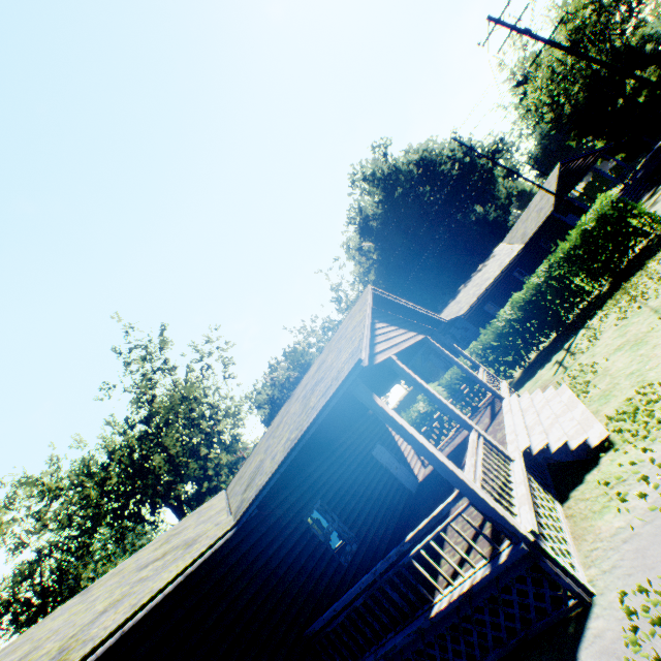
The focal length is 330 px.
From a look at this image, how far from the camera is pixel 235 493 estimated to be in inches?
374

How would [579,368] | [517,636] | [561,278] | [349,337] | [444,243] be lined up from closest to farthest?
[517,636], [349,337], [579,368], [561,278], [444,243]

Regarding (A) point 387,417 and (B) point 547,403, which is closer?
(A) point 387,417

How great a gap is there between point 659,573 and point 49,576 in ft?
208

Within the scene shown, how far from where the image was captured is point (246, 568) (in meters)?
7.18

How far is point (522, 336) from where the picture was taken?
16.6 meters

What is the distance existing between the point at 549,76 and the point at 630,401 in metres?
40.4

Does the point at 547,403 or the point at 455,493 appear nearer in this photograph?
the point at 455,493

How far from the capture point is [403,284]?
1948 inches

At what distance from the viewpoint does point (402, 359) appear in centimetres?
1152

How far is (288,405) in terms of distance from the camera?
36.2 ft

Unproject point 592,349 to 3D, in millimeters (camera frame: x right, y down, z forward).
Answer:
(8900, 649, 11234)

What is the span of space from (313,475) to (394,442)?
5673mm

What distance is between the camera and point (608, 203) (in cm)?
1483

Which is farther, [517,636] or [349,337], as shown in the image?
[349,337]

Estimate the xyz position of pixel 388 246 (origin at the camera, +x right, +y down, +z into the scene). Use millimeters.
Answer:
(8988, -12965, 50906)

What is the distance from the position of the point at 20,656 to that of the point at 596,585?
9707mm

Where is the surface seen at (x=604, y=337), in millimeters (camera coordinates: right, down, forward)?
(9211, 226, 11102)

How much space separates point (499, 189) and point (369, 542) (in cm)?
5174

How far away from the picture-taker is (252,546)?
7.63 metres

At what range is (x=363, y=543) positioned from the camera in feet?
31.0

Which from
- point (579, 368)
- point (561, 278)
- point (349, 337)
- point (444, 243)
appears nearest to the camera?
point (349, 337)

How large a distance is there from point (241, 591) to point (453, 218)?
45325 millimetres
